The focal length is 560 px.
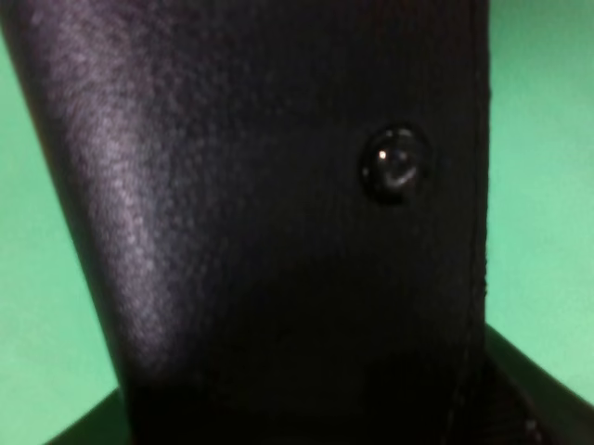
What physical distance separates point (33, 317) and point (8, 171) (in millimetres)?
83

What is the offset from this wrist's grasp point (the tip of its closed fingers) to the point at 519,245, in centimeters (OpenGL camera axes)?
(11.1, 2.0, -17.4)

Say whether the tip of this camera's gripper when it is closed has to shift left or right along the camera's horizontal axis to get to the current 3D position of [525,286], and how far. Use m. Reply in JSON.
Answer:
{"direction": "right", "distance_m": 0.115}

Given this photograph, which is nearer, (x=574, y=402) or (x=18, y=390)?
(x=574, y=402)

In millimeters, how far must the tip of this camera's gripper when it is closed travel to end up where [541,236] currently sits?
213

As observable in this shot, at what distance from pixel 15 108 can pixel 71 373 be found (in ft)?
0.491

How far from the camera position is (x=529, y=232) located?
0.297 meters

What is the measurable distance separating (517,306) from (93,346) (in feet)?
0.766

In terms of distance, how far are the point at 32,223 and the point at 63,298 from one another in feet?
0.148

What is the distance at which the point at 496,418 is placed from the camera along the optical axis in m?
0.095

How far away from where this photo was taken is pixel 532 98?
0.946 ft

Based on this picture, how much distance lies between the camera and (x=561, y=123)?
289 mm

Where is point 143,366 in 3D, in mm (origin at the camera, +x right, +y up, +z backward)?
(-23, -20, -82)

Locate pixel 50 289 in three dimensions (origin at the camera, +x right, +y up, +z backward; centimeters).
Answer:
(-14.0, -3.6, -31.7)

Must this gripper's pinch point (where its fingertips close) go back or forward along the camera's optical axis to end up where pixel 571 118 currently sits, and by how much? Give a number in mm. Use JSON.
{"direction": "forward", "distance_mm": 165}

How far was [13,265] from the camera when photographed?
31.7 cm

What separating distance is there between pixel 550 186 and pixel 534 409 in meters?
0.231

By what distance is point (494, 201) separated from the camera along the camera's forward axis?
296 mm

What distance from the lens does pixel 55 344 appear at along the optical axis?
12.59 inches

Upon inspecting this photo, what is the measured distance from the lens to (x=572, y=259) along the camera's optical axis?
297 mm

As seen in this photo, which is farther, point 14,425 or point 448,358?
point 14,425

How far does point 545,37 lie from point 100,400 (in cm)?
30.8

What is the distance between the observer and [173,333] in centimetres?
8.1

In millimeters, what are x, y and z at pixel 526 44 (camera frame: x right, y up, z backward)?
(113, 91, -285)

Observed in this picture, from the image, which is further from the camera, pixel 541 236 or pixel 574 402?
pixel 541 236
